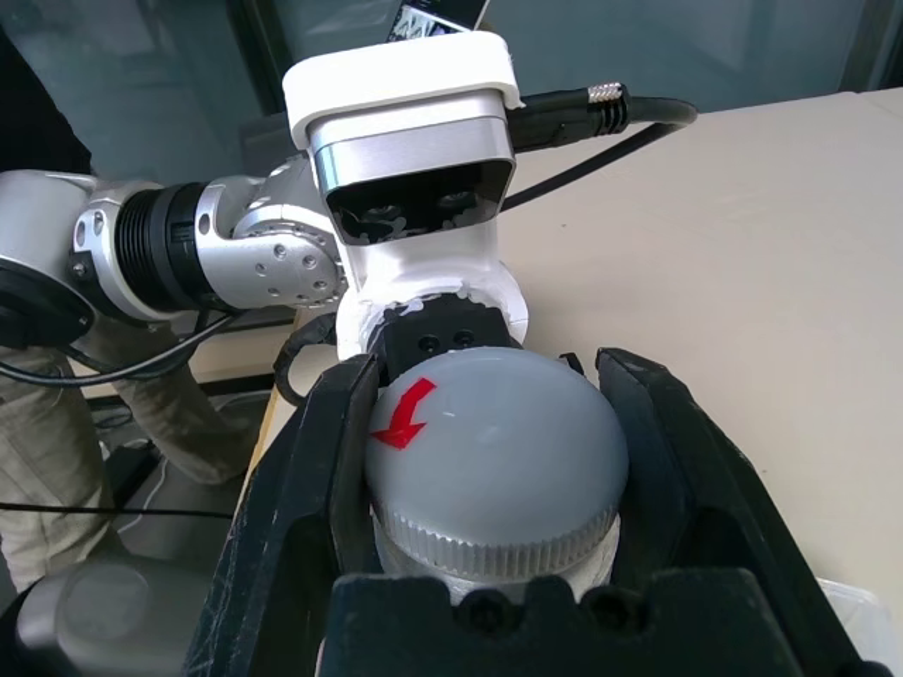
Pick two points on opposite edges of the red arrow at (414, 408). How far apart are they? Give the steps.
Physical span ≈ 1.6 cm
Edges: (387, 445), (432, 384)
Span in the image = √((432 - 387)² + (445 - 384)²) = 76 px
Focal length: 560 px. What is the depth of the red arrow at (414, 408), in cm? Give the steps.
Distance from the camera = focal length × physical span / span in the image = 560 × 1.6 / 76 = 11.8 cm
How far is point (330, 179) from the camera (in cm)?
12.7
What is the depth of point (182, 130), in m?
1.183
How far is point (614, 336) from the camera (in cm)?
37.9
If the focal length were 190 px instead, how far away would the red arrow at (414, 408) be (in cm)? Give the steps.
Distance from the camera = focal length × physical span / span in the image = 190 × 1.6 / 76 = 4.0 cm
